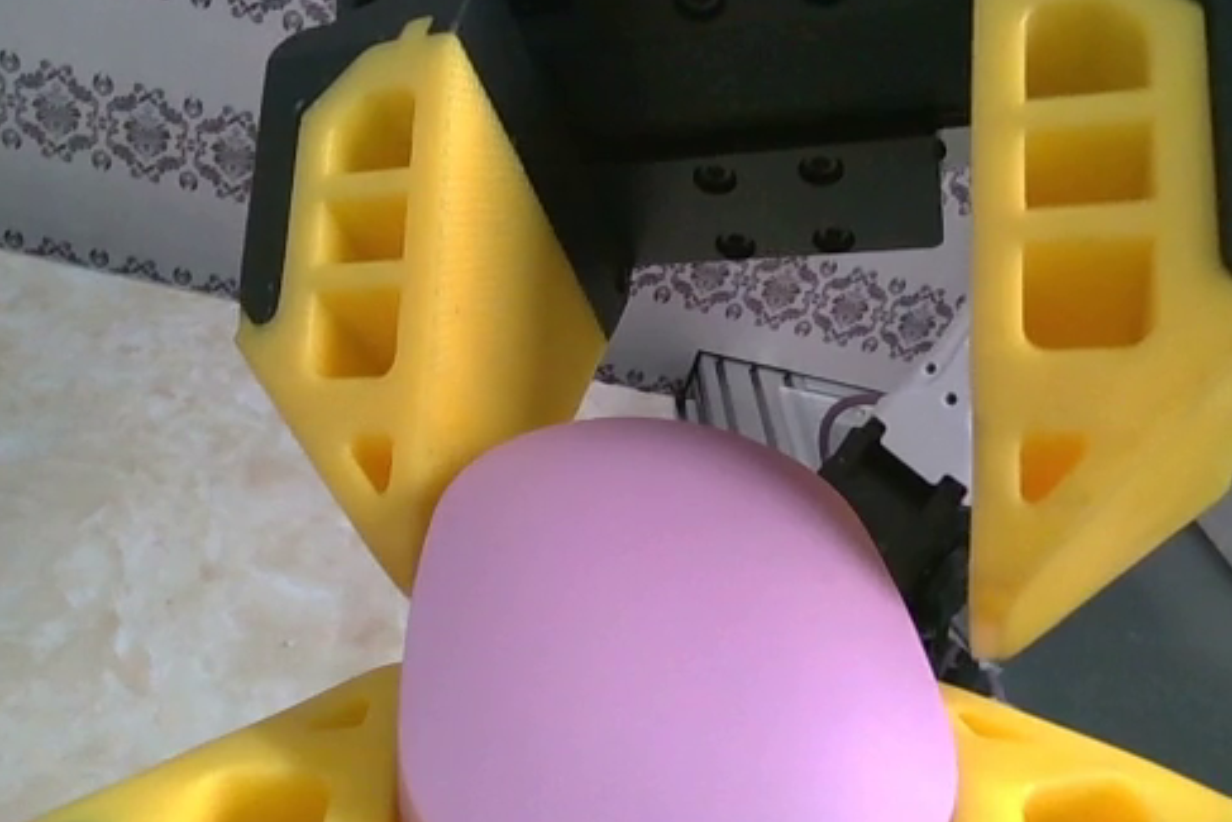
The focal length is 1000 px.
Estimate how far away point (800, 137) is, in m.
0.143
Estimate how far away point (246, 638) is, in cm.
46.0
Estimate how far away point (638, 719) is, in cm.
6.7
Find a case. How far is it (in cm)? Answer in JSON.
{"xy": [671, 681], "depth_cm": 7.0}
